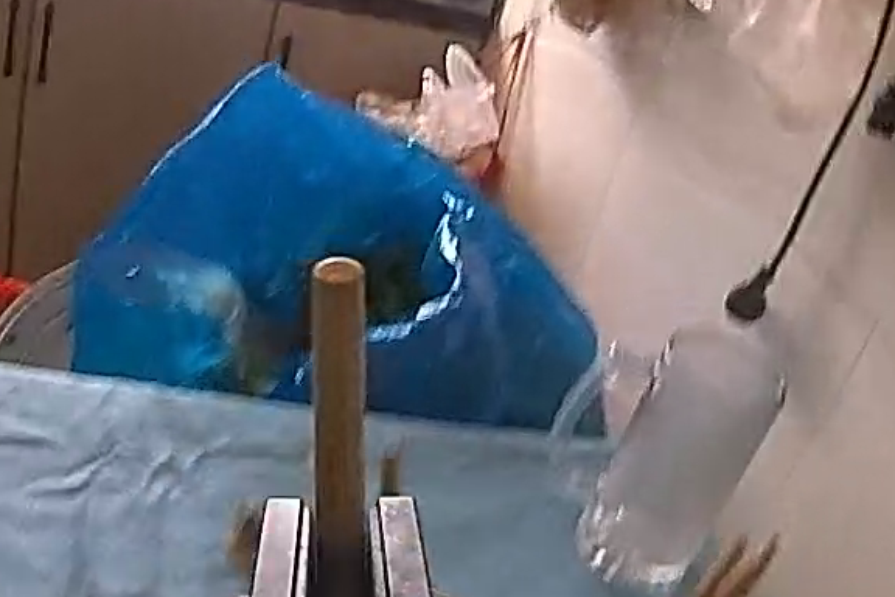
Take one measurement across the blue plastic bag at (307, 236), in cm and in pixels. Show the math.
Actual size ≈ 39.1 cm
Edge pixels: (119, 212), (548, 268)
Size in the image = √((548 - 119)² + (268 - 212)²) = 433 px
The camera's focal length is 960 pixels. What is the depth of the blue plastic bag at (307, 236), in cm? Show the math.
Distance from the camera = focal length × actual size / size in the image = 960 × 39.1 / 433 = 86.7 cm
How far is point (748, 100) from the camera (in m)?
0.823
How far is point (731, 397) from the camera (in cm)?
51.7
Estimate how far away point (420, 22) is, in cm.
145.8
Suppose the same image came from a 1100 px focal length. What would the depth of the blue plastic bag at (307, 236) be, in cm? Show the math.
Distance from the camera = focal length × actual size / size in the image = 1100 × 39.1 / 433 = 99.3 cm
